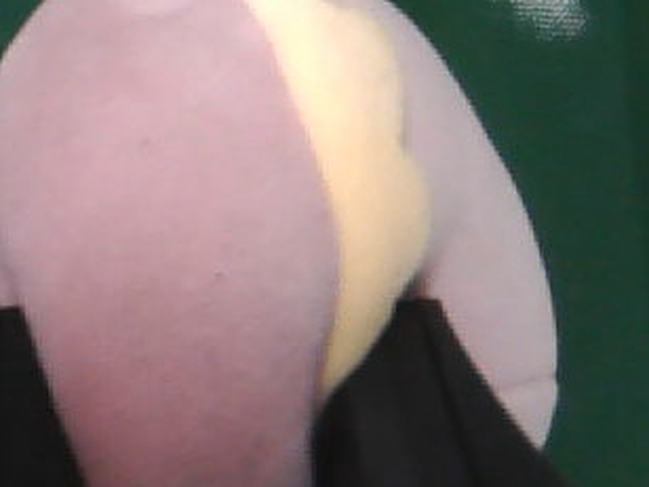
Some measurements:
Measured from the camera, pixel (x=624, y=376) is 18.9 centimetres away.
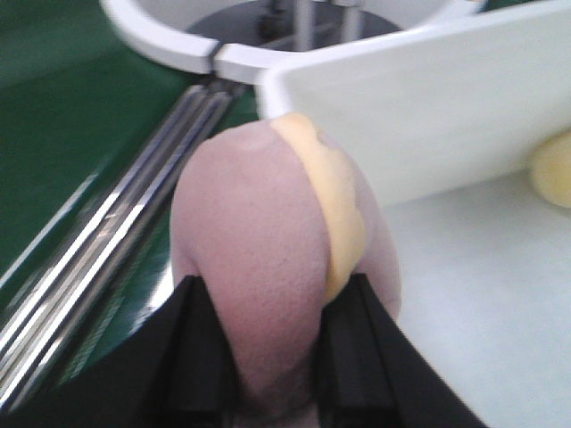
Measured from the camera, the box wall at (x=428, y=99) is 31.0 centimetres away.
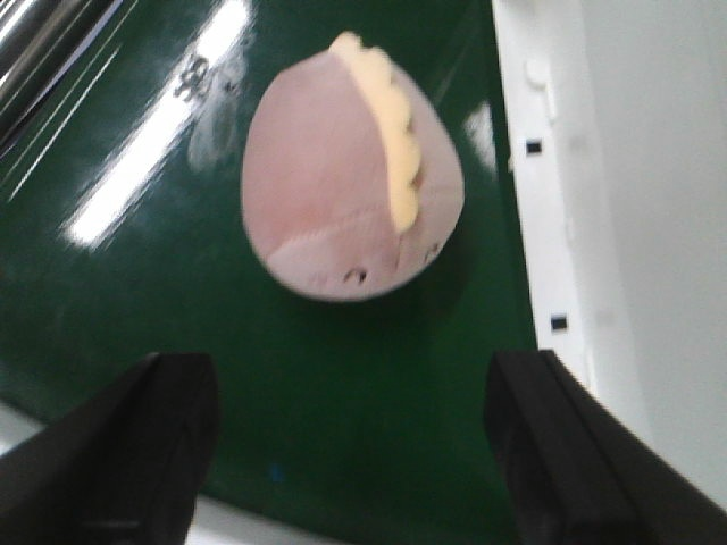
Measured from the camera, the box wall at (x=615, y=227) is 22.2 centimetres away.
